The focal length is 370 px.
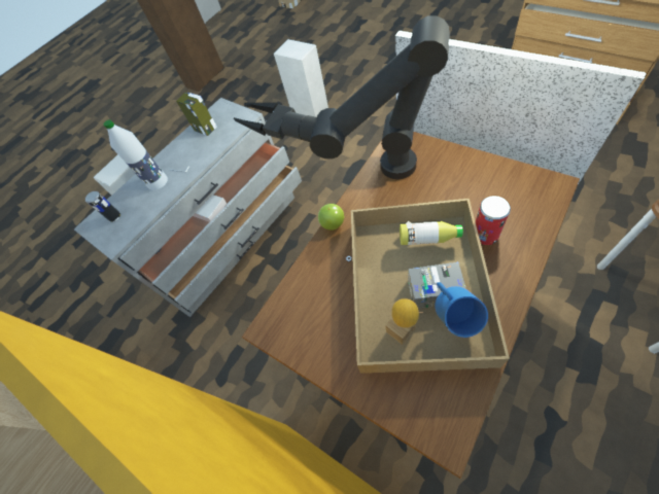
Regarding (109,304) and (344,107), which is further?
(109,304)

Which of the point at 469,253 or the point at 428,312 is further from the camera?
the point at 469,253

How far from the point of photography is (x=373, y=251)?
98.2cm

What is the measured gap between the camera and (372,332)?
87.1 cm

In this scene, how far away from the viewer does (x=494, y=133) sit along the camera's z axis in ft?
3.598

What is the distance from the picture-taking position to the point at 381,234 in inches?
39.61

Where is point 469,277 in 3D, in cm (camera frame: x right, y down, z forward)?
(34.0, 7.4, 90.2)

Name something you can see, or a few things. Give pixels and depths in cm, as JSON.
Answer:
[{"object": "mug", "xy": [461, 311], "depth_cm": 82.2}, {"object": "bottle", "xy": [428, 233], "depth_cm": 89.2}, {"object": "box", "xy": [428, 280], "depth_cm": 84.7}, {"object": "can", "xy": [491, 219], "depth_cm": 84.6}]

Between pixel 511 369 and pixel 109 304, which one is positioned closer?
pixel 511 369

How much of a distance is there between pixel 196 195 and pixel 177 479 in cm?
136.7

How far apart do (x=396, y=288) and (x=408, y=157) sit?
39.7 centimetres

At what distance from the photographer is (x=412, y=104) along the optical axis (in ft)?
2.912

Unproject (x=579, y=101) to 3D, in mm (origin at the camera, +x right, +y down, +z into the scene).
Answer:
(605, -353, 897)

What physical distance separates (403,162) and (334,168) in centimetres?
121.0

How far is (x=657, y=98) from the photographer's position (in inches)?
82.99

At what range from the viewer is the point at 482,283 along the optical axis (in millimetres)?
858

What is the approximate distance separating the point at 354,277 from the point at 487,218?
33.4 cm

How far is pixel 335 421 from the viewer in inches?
59.79
